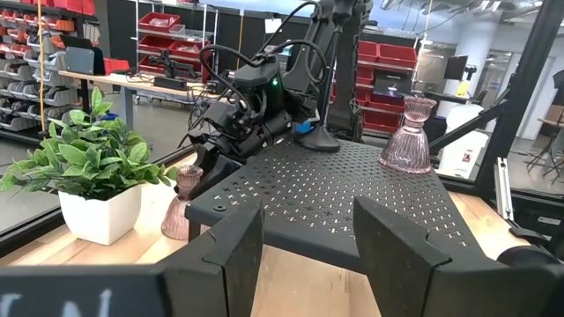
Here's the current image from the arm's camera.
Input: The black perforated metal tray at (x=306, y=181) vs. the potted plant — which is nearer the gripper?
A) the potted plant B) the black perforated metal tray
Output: B)
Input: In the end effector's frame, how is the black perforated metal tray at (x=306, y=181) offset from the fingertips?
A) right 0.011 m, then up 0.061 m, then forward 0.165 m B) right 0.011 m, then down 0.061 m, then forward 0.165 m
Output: B)
